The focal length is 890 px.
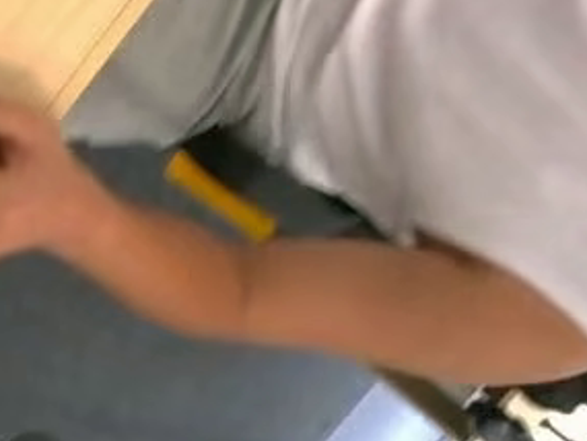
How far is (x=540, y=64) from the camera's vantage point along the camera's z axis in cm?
67.1

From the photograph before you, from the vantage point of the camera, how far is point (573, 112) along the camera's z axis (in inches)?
26.04

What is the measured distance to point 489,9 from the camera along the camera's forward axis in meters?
0.690

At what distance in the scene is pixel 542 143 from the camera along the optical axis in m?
0.669
